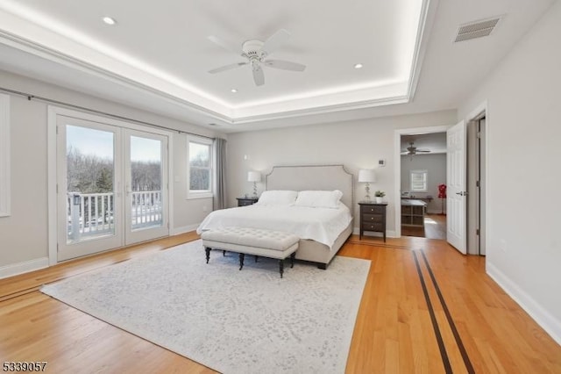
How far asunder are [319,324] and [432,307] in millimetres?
1166

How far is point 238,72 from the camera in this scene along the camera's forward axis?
3.91 meters

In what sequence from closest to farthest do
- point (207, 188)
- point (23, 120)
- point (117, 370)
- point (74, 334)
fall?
point (117, 370)
point (74, 334)
point (23, 120)
point (207, 188)

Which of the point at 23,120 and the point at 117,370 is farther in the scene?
the point at 23,120

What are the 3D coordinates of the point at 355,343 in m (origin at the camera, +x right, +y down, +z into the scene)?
(0.56, 1.17, 1.83)

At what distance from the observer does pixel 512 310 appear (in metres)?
2.30

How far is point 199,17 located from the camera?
8.54 ft

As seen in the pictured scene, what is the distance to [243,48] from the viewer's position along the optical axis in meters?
2.87

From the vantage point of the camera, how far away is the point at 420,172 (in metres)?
10.4

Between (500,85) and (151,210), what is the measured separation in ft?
19.8

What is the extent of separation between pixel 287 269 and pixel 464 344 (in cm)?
199

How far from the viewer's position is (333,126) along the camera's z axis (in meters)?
5.73

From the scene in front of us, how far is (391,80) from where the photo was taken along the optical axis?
421cm

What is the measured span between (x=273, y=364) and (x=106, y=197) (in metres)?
4.19

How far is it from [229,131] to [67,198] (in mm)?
3902

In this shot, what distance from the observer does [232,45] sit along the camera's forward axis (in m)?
2.67

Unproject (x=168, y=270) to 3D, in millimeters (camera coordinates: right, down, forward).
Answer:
(-1516, 1135, 3314)

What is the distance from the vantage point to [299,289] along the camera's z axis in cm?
275

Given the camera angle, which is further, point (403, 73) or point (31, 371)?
point (403, 73)

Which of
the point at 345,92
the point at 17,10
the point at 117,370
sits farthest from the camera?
the point at 345,92

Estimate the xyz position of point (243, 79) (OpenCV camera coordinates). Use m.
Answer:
(-0.64, -1.84, 4.19)

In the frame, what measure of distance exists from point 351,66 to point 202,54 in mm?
2184
